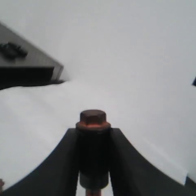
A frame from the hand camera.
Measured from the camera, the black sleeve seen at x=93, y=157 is 10.5 cm away.
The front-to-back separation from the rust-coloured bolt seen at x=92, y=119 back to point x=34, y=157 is 36.4 cm.
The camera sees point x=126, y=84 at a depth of 76.6 cm.
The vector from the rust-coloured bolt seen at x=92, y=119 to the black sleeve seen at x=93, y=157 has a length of 1.9 cm.
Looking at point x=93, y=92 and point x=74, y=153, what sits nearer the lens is point x=74, y=153.
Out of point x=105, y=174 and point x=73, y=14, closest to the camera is point x=105, y=174.
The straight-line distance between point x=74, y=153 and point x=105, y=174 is 2.7 cm.
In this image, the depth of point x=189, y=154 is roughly 69.2 cm.
